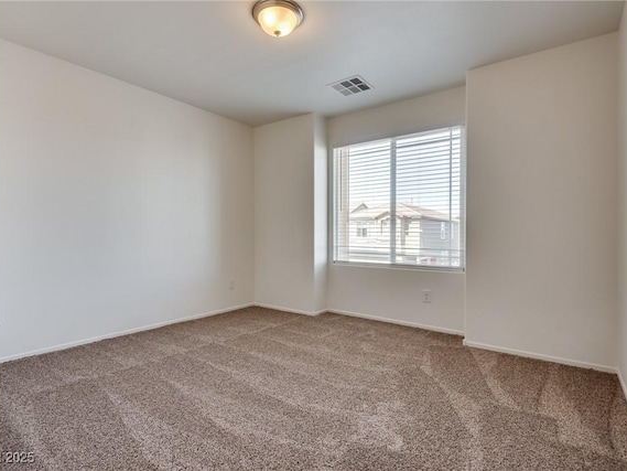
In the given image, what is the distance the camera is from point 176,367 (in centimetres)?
262

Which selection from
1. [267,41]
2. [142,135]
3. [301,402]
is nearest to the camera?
[301,402]

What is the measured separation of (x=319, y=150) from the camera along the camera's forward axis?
4.28 meters

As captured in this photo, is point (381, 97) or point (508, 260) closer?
point (508, 260)

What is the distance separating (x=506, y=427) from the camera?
177 cm

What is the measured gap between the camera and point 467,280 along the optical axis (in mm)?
3109

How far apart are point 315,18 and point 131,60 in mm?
1697

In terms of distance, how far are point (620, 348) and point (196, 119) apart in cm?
450

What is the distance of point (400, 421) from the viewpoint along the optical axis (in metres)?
1.84

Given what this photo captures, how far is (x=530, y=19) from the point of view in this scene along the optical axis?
232 cm

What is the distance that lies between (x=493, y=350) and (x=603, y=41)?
8.33 feet

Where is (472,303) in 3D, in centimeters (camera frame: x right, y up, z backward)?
(144, -62, -308)

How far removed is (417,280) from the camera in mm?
3680

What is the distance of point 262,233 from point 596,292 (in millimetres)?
3634

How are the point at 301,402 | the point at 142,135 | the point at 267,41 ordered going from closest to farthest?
the point at 301,402 → the point at 267,41 → the point at 142,135

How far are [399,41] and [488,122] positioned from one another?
1.08 metres

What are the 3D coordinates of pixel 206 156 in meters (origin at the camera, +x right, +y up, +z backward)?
(-1.30, 0.97, -4.26)

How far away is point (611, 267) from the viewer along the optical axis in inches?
96.2

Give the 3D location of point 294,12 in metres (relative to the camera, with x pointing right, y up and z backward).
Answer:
(-0.12, 1.46, -2.26)

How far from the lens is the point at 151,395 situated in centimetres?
217

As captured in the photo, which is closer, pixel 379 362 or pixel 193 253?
pixel 379 362

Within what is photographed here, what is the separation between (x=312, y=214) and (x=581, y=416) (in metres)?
3.08
